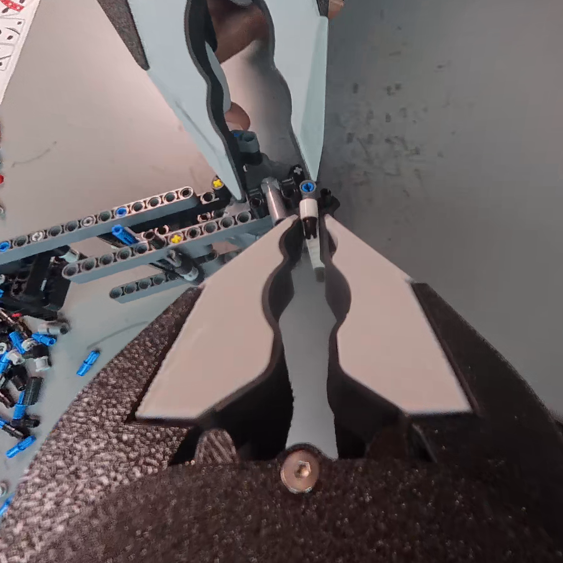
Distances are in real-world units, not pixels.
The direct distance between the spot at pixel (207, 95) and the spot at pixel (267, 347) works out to 11.2 cm.
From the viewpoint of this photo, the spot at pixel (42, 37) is 28.0 cm away.
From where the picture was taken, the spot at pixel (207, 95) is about 13.7 cm away.
